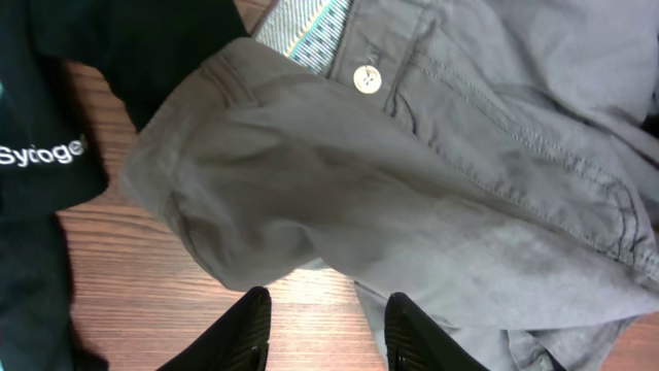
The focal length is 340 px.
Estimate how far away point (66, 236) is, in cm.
20.5
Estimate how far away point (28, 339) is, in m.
0.205
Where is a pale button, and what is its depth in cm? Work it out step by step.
Pixel: (367, 76)
Edge pixels: (353, 79), (381, 79)
Size in the image = 381 - 353 = 28 px
Real size ≈ 1.7 cm
Distance = focal length × real size / size in the image = 340 × 1.7 / 28 = 20.6 cm
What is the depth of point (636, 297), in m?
0.177
